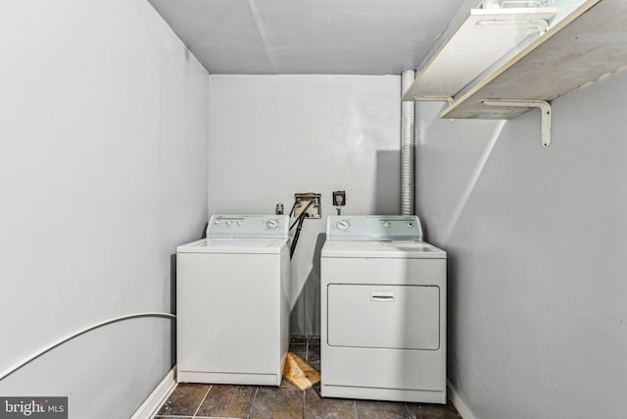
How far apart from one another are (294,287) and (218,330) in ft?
2.78

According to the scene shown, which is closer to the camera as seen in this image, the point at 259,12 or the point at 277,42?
the point at 259,12

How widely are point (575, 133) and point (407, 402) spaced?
161 centimetres

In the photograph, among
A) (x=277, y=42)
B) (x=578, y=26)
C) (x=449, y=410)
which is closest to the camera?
(x=578, y=26)

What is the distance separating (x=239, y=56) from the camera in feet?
7.89

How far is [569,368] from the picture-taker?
1021mm

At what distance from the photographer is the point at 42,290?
3.72 ft

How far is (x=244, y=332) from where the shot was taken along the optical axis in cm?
202

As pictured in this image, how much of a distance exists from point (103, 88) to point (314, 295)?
2.02 metres

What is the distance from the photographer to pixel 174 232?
2.12 meters

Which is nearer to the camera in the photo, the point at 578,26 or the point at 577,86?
the point at 578,26

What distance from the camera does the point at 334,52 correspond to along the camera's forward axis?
2324 mm

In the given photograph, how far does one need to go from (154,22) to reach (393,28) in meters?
1.35

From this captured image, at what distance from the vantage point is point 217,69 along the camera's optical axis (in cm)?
264

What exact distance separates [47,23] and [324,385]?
204 centimetres

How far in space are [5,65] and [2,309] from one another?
2.37 feet

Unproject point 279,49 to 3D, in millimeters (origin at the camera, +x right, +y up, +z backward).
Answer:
(-229, 1081, -2285)

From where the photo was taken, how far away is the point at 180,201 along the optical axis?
2199mm

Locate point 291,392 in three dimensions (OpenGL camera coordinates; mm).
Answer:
(-131, -1085, -2010)

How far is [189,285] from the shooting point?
2029mm

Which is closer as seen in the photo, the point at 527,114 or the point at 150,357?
the point at 527,114

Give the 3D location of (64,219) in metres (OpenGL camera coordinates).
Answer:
(-0.91, -0.04, -1.23)

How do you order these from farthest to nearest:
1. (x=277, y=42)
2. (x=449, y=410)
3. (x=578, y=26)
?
(x=277, y=42), (x=449, y=410), (x=578, y=26)
